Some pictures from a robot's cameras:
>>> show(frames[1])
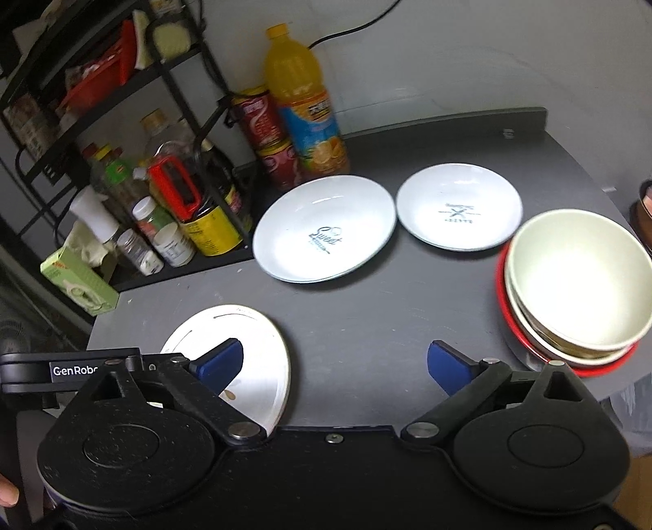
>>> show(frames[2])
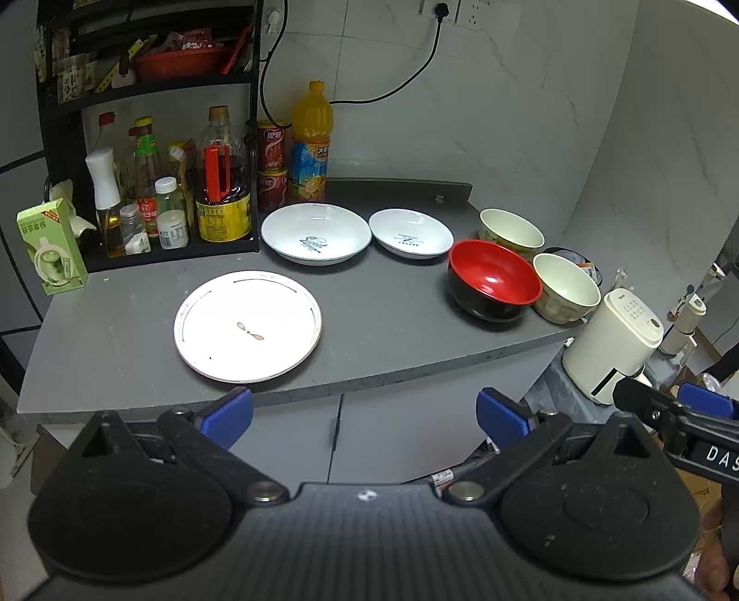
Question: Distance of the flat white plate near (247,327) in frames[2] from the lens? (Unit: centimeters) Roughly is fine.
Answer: ~45 centimeters

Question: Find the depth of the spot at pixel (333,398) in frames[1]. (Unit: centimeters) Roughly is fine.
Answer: ~29 centimeters

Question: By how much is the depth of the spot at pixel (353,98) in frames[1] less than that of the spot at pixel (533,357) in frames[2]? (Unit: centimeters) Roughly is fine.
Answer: 15 centimeters

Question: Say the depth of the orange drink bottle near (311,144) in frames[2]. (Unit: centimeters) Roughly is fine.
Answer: ~59 centimeters

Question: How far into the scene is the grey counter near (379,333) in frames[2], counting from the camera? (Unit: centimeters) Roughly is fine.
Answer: ~49 centimeters

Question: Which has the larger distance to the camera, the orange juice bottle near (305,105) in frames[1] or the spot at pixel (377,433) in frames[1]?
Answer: the orange juice bottle near (305,105) in frames[1]

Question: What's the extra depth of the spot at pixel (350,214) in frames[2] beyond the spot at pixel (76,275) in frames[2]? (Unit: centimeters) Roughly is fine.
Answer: ~23 centimeters

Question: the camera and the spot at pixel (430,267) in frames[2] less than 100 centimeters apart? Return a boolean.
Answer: true

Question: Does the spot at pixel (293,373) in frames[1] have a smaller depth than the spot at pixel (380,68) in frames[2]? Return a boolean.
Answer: true

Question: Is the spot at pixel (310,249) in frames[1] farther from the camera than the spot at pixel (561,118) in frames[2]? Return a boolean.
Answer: false

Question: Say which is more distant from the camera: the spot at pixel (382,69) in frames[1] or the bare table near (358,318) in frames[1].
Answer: the spot at pixel (382,69) in frames[1]

